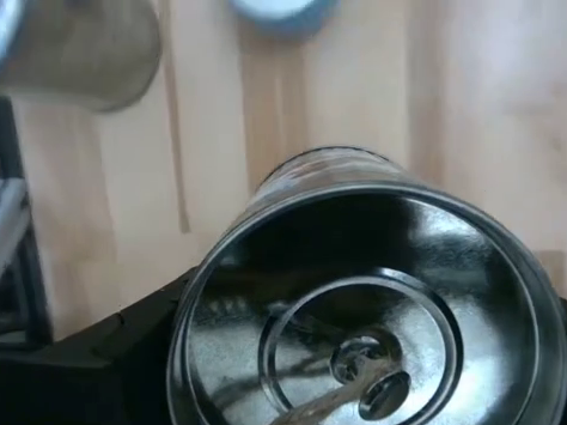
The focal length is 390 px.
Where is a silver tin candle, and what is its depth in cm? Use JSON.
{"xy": [366, 313], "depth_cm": 7.1}
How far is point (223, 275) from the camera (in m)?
0.070
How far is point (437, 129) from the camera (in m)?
0.209
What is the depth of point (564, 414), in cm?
7.3
